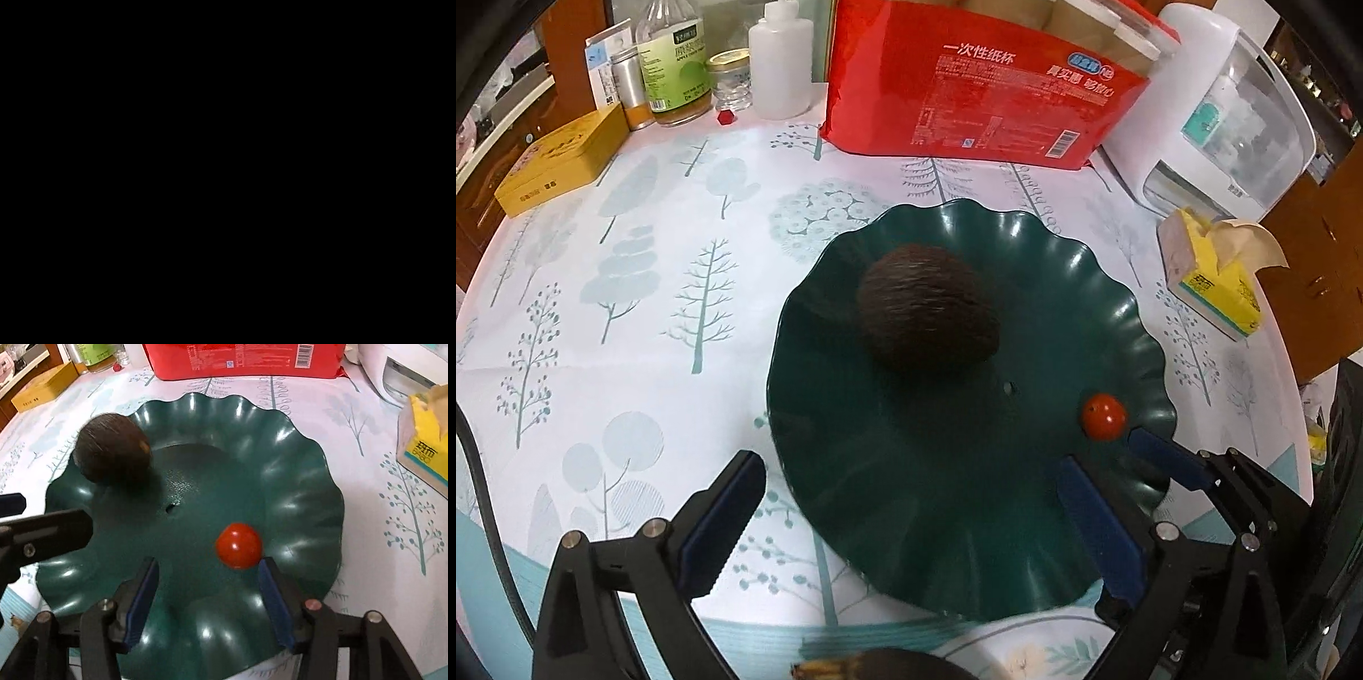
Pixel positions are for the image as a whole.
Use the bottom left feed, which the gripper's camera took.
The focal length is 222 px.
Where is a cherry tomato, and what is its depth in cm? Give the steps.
Pixel: (238, 545)
Endpoints: (223, 563), (256, 531)
Size in the image = sqrt((256 - 223)^2 + (563 - 531)^2) = 46 px
Physical size: about 2.6 cm
Depth = focal length * physical size / size in the image = 222 * 2.6 / 46 = 12.5 cm
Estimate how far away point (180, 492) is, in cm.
16.8
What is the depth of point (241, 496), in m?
0.16
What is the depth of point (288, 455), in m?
0.16
